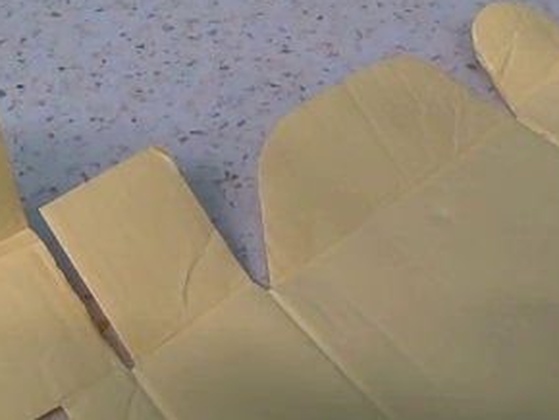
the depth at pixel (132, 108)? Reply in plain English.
24.1 cm.
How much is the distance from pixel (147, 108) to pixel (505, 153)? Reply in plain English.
11.3 cm
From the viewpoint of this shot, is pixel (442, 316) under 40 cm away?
yep
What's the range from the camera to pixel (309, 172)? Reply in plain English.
That's 22.4 cm.
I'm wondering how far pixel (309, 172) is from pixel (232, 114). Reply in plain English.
About 3.4 cm.
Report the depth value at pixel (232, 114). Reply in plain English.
Approximately 24.0 cm.
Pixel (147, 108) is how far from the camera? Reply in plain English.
I'd say 24.1 cm.
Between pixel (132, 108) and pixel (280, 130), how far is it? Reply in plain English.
I'd say 4.9 cm.
